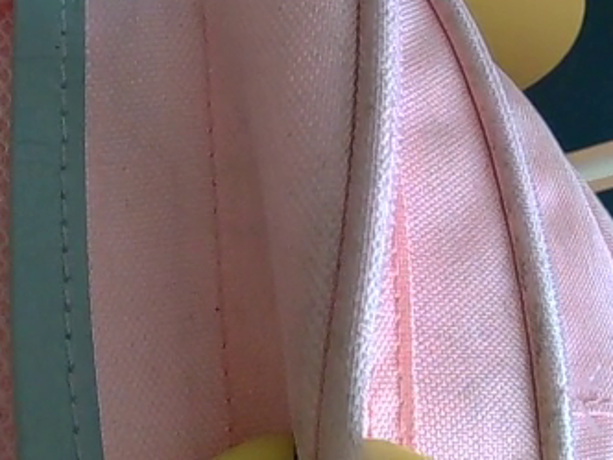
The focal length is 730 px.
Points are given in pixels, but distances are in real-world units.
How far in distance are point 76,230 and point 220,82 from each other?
0.088ft

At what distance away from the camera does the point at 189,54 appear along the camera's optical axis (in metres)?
0.099

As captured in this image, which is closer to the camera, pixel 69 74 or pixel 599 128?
pixel 69 74

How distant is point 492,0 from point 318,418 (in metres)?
0.650

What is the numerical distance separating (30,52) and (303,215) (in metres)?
0.044

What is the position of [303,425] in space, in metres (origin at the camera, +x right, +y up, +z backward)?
(0.000, -0.021, -0.078)

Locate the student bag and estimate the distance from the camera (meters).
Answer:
(272, 135), 0.088 meters

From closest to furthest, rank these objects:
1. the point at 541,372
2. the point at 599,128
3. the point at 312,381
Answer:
1. the point at 312,381
2. the point at 541,372
3. the point at 599,128

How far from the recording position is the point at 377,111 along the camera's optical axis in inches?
3.24

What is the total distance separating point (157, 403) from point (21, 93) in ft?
0.143

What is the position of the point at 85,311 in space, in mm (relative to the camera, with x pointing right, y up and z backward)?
(-27, -10, -90)

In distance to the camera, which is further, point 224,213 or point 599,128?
point 599,128

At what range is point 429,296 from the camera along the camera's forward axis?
0.327 feet

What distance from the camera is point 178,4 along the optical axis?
0.101m

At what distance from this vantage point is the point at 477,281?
0.104 metres

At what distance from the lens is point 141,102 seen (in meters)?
0.097

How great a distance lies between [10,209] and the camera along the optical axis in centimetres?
9.1

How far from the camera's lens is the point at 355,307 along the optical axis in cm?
7.6
